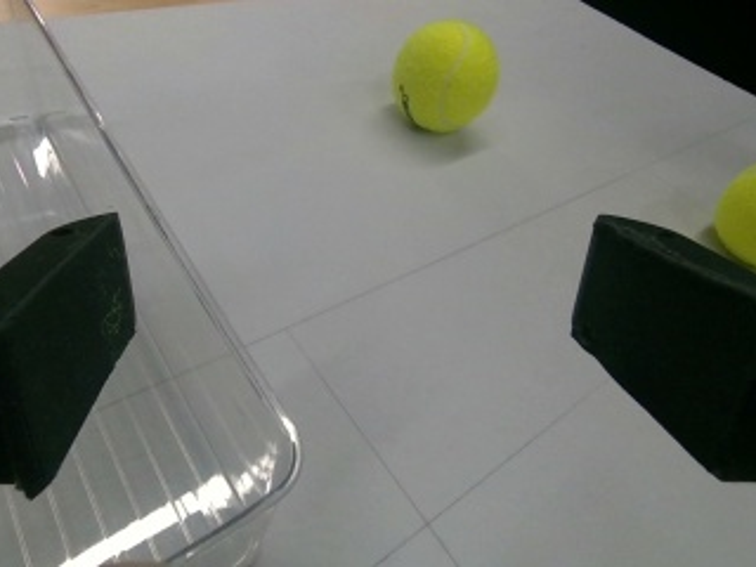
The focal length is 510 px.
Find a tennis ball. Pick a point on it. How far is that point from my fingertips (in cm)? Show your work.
Where the fingertips would meet: pixel (343, 261), depth ≈ 10.8 cm
Tennis ball: pixel (445, 86), depth ≈ 30.0 cm
Ahead = object depth - fingertip depth = 30.0 - 10.8 = 19.2 cm
Right of the fingertips ≈ 6.8 cm
Down from the fingertips ≈ -11.1 cm
Total distance = √(ahead² + right² + down²) = √(19.2² + 6.8² + (-11.1)²) = 23.2 cm
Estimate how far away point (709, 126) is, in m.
0.44
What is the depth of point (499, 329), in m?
0.24
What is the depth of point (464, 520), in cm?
17.7
